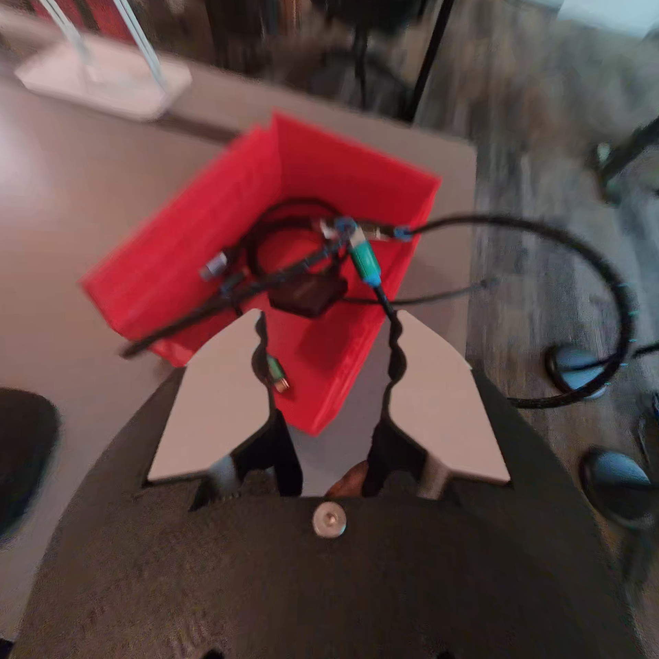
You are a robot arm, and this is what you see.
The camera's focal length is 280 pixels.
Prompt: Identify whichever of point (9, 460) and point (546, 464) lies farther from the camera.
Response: point (9, 460)

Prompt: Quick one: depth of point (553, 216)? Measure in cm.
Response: roughly 154.4 centimeters

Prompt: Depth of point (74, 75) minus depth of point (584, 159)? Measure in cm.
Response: roughly -134.3 centimeters

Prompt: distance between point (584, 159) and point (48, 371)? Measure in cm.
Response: roughly 272.1 centimeters

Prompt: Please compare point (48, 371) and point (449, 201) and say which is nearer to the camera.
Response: point (48, 371)

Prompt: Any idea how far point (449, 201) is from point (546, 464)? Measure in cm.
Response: roughly 46.5 centimeters

